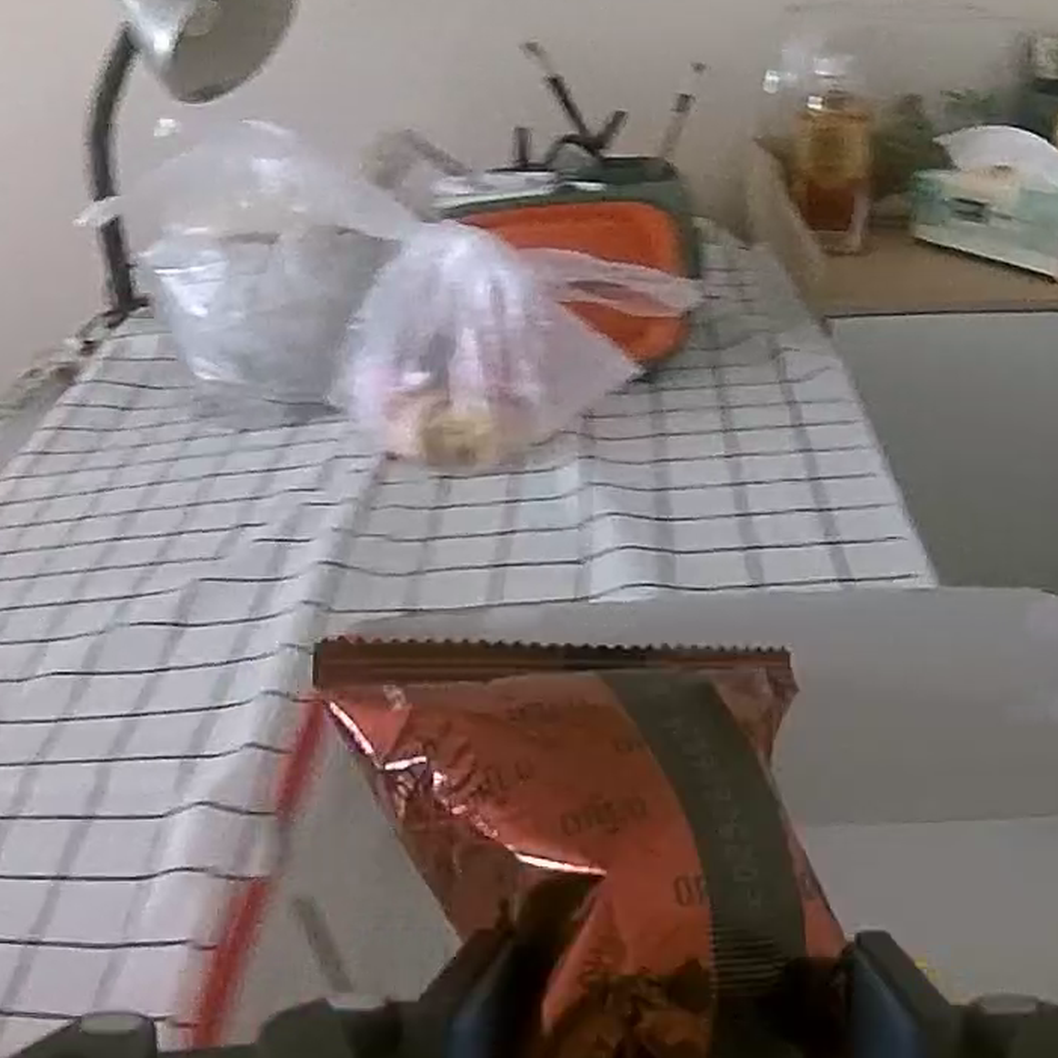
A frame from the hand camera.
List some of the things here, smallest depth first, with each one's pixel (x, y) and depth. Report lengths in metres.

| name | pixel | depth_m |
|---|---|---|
| clear plastic bag | [467, 349] | 0.661 |
| orange container | [615, 230] | 0.709 |
| clear plastic bag | [257, 251] | 0.728 |
| plastic bottle | [832, 166] | 0.897 |

